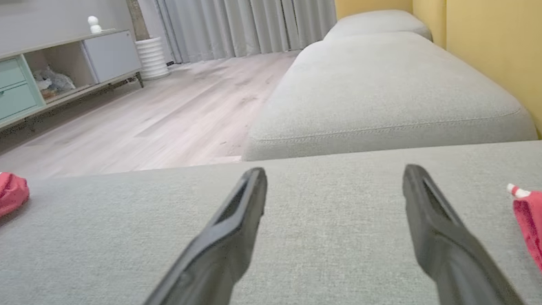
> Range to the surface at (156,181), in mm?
approx. 473 mm
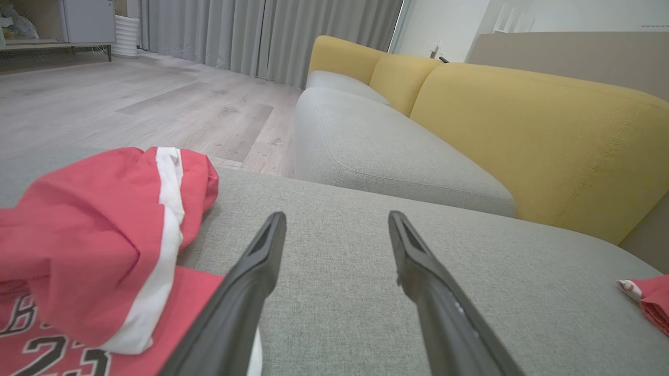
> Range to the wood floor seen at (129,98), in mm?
approx. 1528 mm
